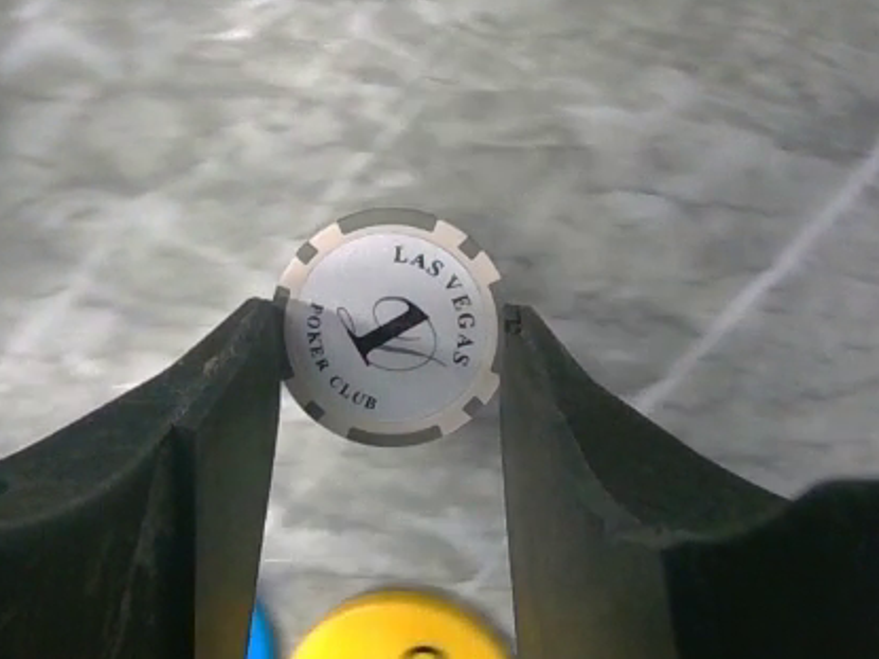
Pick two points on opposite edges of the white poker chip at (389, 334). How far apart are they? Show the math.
Physical size ≈ 4.0 cm
Opposite edges: (383, 211), (395, 446)
Apparent size = √((395 - 383)² + (446 - 211)²) = 235 px
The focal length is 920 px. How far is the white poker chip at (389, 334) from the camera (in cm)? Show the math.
Distance = focal length × physical size / apparent size = 920 × 4.0 / 235 = 15.7 cm
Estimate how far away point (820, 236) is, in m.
0.179
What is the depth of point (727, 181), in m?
0.179
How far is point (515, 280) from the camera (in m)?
0.184
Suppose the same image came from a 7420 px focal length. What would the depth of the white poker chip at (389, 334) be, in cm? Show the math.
Distance = focal length × physical size / apparent size = 7420 × 4.0 / 235 = 126.3 cm
